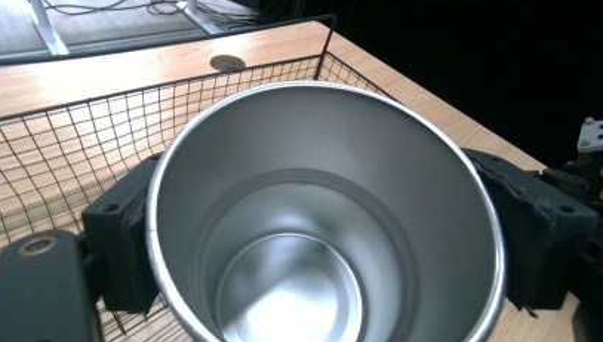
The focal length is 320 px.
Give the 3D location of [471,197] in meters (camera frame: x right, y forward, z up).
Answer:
(0.043, 0.081, -0.007)

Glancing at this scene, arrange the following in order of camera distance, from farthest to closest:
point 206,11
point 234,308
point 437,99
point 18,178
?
point 206,11 > point 437,99 > point 18,178 > point 234,308

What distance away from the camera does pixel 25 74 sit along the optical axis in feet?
1.15

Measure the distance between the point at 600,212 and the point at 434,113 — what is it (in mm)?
246

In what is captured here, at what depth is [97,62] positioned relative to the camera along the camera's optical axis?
39.2 centimetres

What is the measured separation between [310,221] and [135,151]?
253 millimetres

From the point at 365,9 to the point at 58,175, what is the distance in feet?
4.36

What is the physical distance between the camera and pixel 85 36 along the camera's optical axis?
151.0 cm

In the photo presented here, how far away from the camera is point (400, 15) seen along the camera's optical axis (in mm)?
1187

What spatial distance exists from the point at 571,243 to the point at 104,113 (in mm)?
388

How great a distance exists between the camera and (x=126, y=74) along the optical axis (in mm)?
387

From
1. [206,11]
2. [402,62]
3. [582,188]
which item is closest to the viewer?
[582,188]

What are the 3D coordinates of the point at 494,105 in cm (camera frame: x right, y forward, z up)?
(59.7, 99.0, 20.2)

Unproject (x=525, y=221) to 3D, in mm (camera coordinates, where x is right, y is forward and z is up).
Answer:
(50, 71, -11)

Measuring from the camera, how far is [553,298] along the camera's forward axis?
0.229 feet

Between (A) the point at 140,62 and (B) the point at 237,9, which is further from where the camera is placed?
(B) the point at 237,9

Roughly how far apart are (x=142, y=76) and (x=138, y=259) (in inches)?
15.13

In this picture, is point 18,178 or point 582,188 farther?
point 582,188

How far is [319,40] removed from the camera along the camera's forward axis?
0.56 meters

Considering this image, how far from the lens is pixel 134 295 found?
71mm

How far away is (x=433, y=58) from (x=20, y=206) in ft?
3.89

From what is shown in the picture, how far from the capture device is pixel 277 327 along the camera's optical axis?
0.327 feet

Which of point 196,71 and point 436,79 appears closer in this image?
point 196,71
